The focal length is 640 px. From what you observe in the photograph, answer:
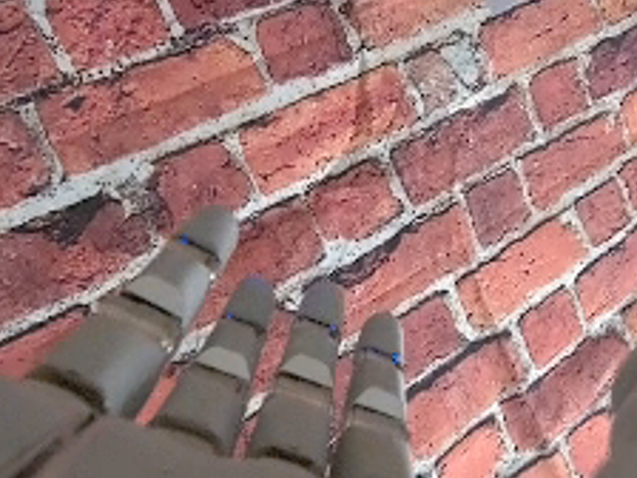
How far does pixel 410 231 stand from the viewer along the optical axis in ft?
2.022

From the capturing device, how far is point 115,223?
530mm

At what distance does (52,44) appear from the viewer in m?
0.524

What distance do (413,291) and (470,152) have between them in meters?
0.150

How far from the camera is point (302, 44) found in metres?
0.600

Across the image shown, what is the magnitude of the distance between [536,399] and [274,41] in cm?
42.0

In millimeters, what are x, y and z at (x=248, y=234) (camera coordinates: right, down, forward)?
(-57, -1, 566)

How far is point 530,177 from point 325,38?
26.2 cm

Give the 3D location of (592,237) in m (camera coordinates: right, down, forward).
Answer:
(0.320, 0.000, 0.713)

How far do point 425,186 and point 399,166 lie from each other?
0.105 feet

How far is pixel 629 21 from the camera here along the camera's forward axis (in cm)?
77.1

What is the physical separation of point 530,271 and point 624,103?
0.826ft

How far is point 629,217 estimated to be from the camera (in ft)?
2.445

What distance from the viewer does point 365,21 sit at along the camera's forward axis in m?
0.621

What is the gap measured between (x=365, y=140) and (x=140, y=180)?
20.6 centimetres

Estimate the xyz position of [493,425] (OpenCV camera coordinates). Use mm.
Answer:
(183, 179, 630)

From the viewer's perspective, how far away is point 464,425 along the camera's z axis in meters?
0.619

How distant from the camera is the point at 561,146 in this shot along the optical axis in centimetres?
71.7
